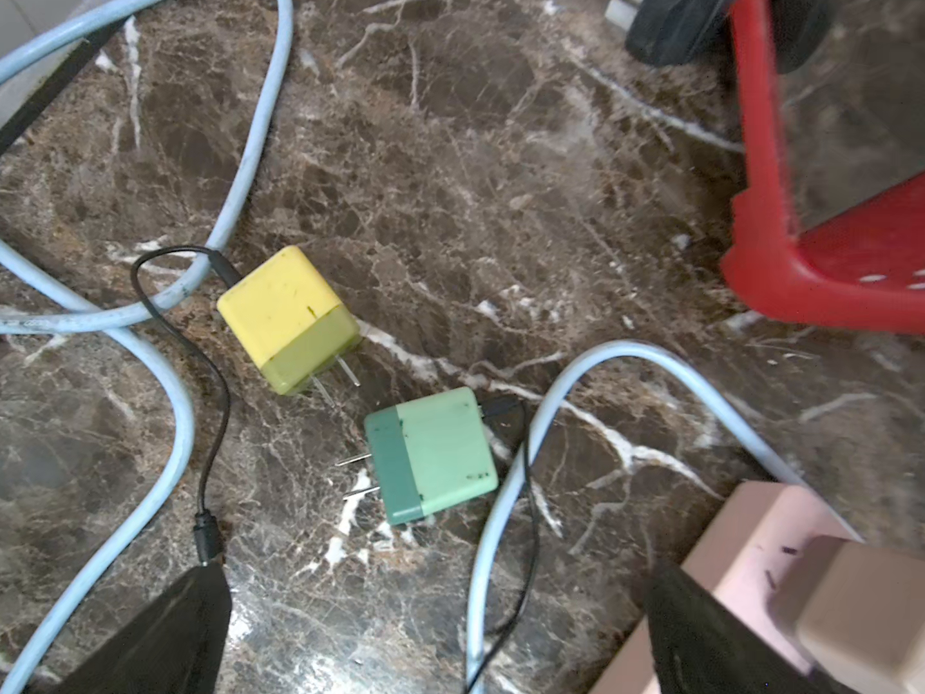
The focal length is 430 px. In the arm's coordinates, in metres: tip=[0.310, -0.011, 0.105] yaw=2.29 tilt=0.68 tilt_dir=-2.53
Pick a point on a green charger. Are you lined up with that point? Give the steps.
Green charger: at (431, 455)
Spot straight below the gripper: (414, 528)
Offset right in the image ≈ 0.007 m
Offset up in the image ≈ 0.026 m
Image right, in the arm's axes = (cos(yaw), sin(yaw)) = (cos(2.29), sin(2.29)) = (-0.659, 0.752)
Image up, in the arm's axes = (-sin(yaw), cos(yaw)) = (-0.752, -0.659)
Move = offset right * image right + offset up * image up = 0.007 * (-0.659, 0.752) + 0.026 * (-0.752, -0.659) = (-0.024, -0.012) m
Goal = tip + move = (0.310, -0.011) + (-0.024, -0.012) = (0.286, -0.023) m
Distance to move = sqrt((-0.024)^2 + (-0.012)^2) = 0.027 m
Lined up (within 0.02 m)? 0.027 >= 0.02, so no
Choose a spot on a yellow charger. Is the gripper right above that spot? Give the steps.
Yellow charger: at (287, 318)
Spot straight below the gripper: (414, 528)
Offset right in the image ≈ -0.052 m
Offset up in the image ≈ 0.076 m
Image right, in the arm's axes = (cos(yaw), sin(yaw)) = (cos(2.29), sin(2.29)) = (-0.659, 0.752)
Image up, in the arm's axes = (-sin(yaw), cos(yaw)) = (-0.752, -0.659)
Move = offset right * image right + offset up * image up = -0.052 * (-0.659, 0.752) + 0.076 * (-0.752, -0.659) = (-0.023, -0.089) m
Goal = tip + move = (0.310, -0.011) + (-0.023, -0.089) = (0.287, -0.100) m
Distance to move = sqrt((-0.023)^2 + (-0.089)^2) = 0.092 m
Lined up (within 0.02 m)? 0.092 >= 0.02, so no
